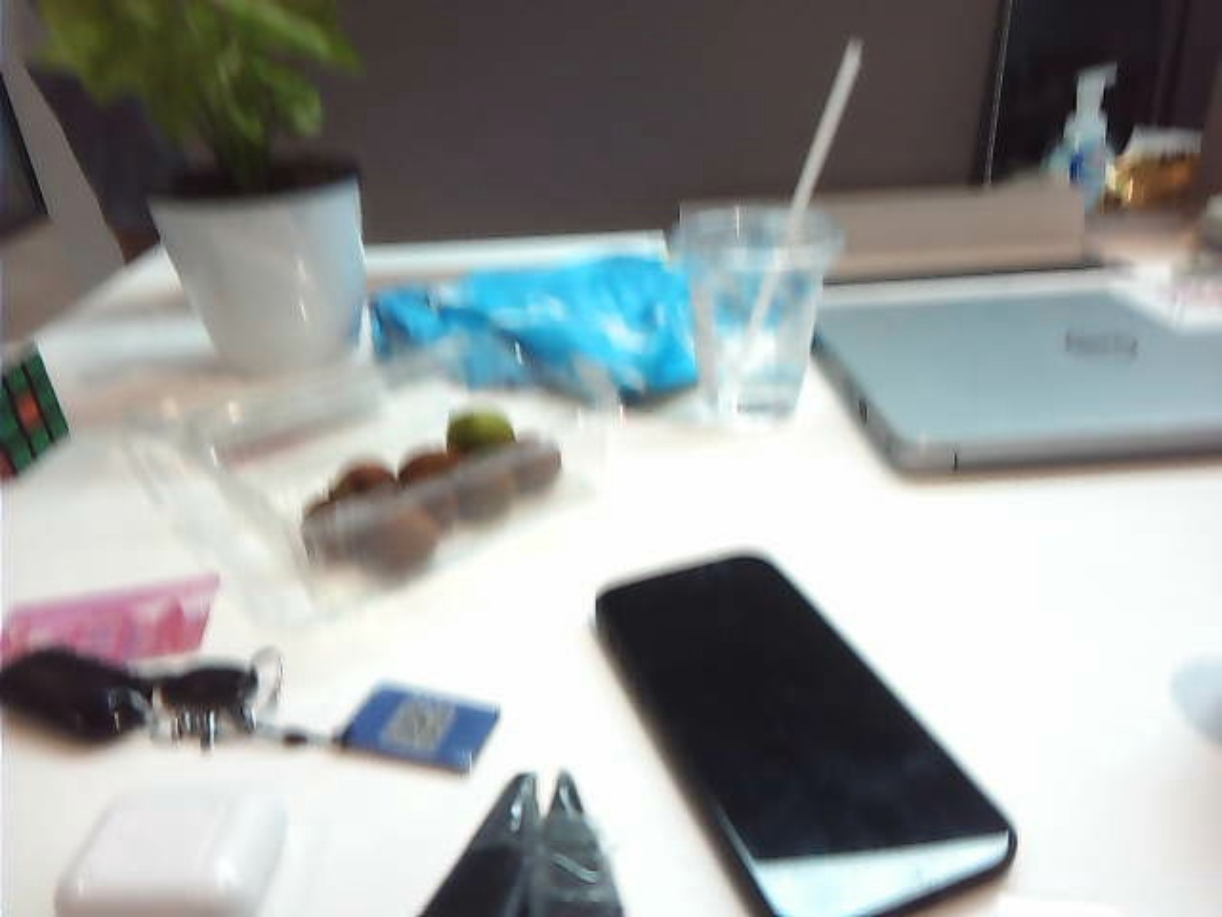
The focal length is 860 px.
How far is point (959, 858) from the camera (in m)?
0.25
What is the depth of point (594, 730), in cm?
30.4
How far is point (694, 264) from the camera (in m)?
0.47
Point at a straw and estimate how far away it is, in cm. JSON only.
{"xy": [850, 62], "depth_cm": 49.0}
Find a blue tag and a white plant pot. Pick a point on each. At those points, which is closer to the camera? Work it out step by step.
Blue tag: pixel (413, 725), depth ~ 30.2 cm
White plant pot: pixel (270, 266), depth ~ 53.9 cm
Comparison: 30.2 < 53.9
Answer: blue tag
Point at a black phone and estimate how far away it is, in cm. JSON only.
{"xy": [842, 812], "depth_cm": 26.1}
